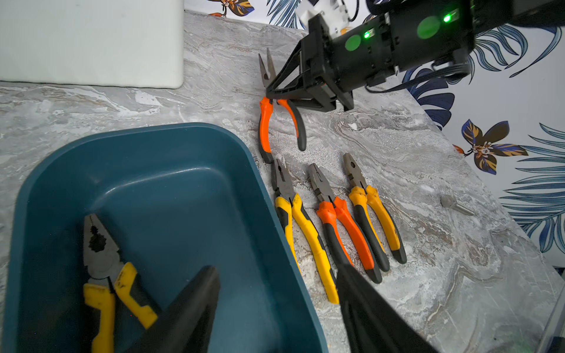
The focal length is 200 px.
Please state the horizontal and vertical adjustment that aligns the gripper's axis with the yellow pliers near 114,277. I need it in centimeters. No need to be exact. Left: 13 centimeters and down: 6 centimeters
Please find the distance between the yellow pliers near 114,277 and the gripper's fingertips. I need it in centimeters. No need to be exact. Approx. 15 centimeters
